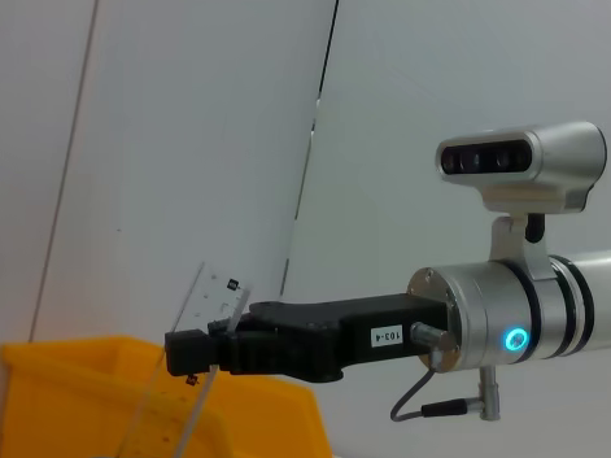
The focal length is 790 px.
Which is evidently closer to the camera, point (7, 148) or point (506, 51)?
point (7, 148)

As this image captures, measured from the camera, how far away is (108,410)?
20.00 inches

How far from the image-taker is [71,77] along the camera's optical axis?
1.855 feet

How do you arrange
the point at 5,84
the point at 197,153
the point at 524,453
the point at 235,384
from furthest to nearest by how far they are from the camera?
the point at 524,453 → the point at 197,153 → the point at 235,384 → the point at 5,84

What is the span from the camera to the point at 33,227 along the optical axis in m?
0.556

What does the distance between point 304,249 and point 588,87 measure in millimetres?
355

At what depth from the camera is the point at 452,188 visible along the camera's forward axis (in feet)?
2.870

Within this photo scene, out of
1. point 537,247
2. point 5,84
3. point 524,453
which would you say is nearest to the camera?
point 537,247

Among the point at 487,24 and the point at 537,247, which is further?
the point at 487,24

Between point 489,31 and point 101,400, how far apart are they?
58.8 centimetres

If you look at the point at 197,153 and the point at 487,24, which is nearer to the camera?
the point at 197,153

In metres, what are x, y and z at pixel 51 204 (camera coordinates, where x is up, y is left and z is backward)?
(0.018, 0.185, -0.569)

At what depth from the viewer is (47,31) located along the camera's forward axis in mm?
536

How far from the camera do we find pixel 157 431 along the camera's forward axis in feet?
1.614

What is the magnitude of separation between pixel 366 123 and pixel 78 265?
424mm

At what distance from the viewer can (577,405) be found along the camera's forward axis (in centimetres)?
81.4

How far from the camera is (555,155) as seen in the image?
415 mm

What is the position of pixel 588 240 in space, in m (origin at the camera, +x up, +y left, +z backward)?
(-0.011, -0.284, -0.818)

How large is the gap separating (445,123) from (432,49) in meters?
0.086

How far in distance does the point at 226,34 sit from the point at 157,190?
0.170 metres

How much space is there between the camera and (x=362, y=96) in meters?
0.922

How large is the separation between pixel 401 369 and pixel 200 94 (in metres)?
0.382

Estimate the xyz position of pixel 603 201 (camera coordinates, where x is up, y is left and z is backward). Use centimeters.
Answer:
(2.8, -29.8, -81.4)
